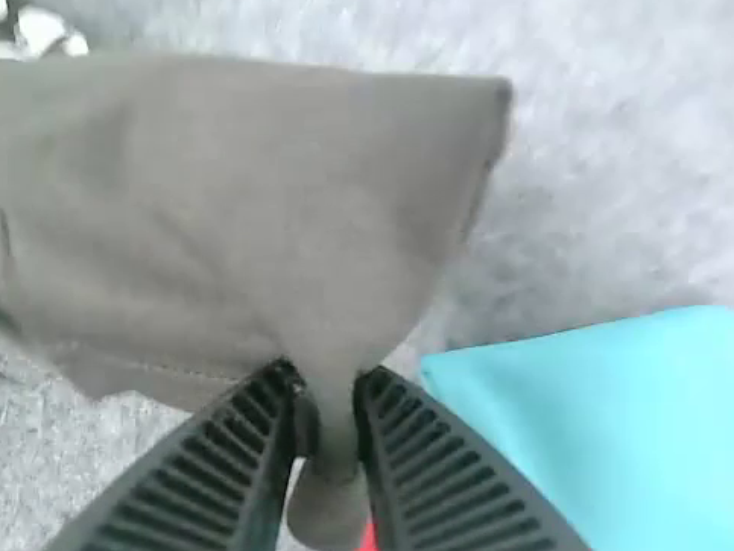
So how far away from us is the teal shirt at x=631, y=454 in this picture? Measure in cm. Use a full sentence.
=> The distance from the camera to the teal shirt at x=631, y=454 is 26.1 cm.
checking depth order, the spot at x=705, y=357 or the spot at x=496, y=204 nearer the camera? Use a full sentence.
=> Depth-wise, of the spot at x=705, y=357 and the spot at x=496, y=204, the nearer is the spot at x=705, y=357.
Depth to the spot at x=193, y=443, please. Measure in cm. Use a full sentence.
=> From the viewpoint of this photo, the spot at x=193, y=443 is 10.5 cm away.
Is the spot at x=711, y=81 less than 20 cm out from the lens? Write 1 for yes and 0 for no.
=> 0
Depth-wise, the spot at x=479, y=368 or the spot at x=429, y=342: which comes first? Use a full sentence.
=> Out of the spot at x=479, y=368 and the spot at x=429, y=342, closest to the camera is the spot at x=479, y=368.
